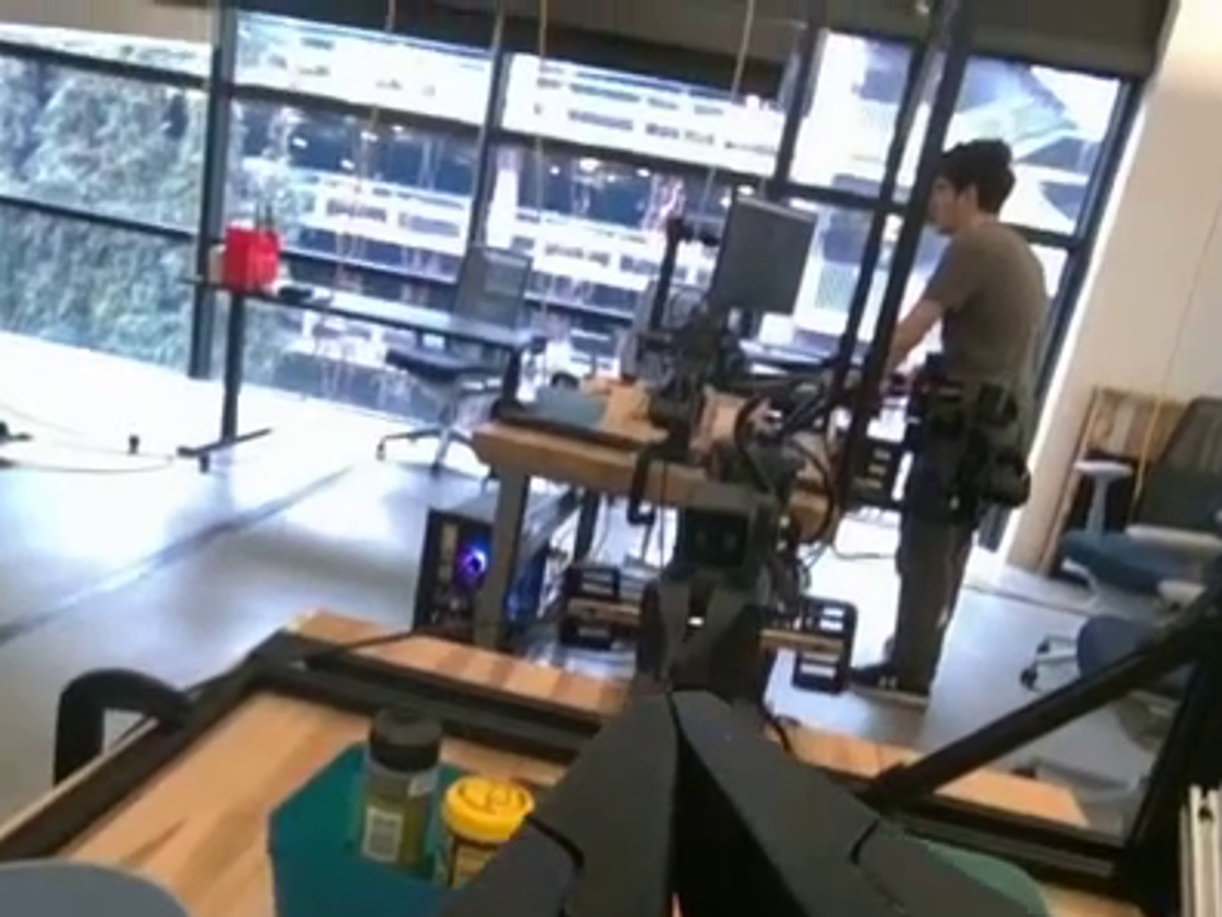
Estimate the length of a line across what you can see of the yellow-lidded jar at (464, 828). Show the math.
Actual size ≈ 5.4 cm
Edges: (439, 858), (506, 781)
Size in the image = √((506 - 439)² + (858 - 781)²) = 102 px
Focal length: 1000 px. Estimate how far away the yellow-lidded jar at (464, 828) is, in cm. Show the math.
Depth = focal length × actual size / size in the image = 1000 × 5.4 / 102 = 52.9 cm
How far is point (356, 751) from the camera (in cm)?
64.0
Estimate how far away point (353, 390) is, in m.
4.739
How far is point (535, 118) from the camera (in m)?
4.255
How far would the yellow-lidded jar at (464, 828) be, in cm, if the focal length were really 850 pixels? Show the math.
Depth = focal length × actual size / size in the image = 850 × 5.4 / 102 = 45.0 cm
